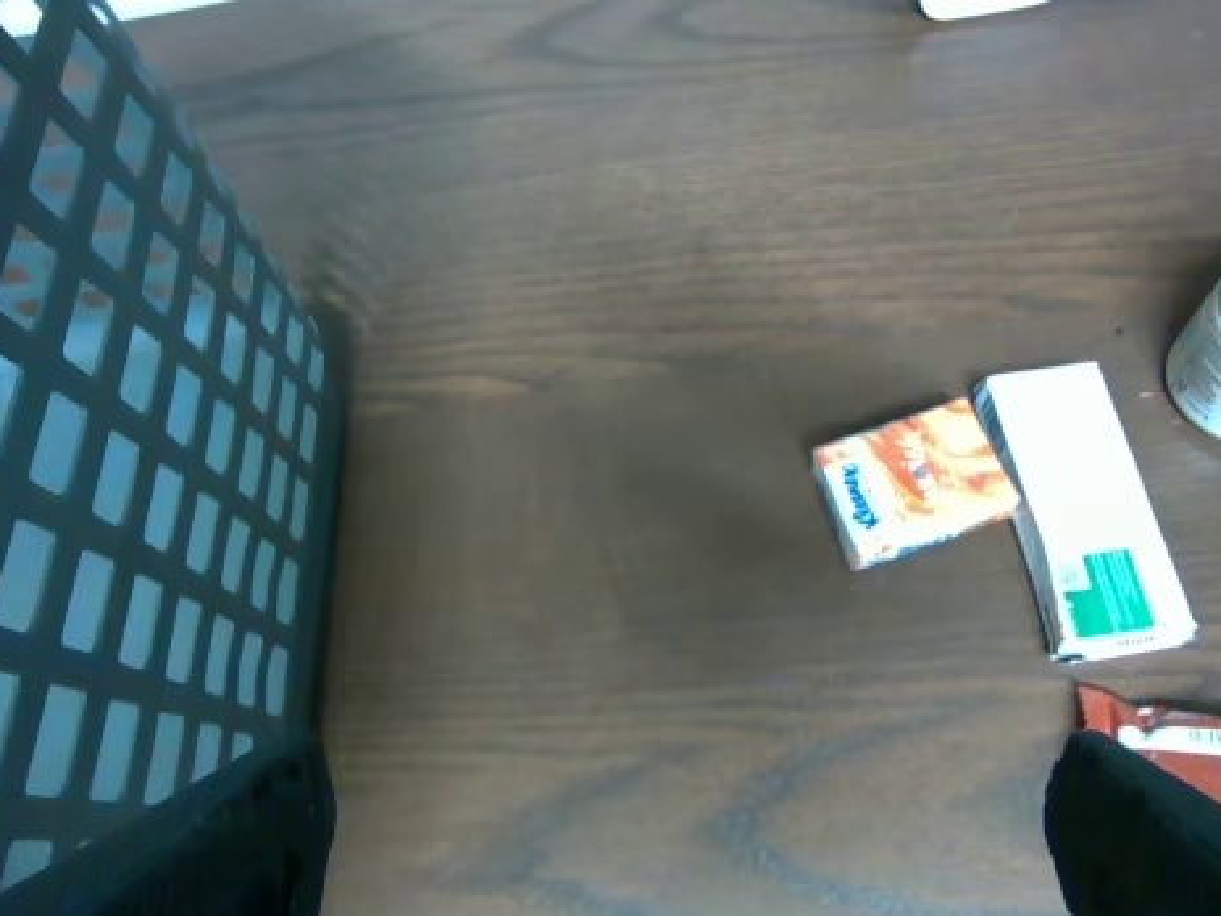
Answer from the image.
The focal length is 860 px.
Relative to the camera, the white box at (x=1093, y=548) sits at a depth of 35 cm.
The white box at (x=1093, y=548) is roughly 5 cm across.
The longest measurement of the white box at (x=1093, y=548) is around 12 cm.
